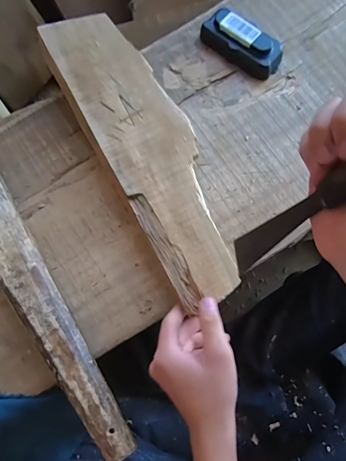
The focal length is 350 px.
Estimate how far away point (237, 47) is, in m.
0.439
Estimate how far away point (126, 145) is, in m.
0.380
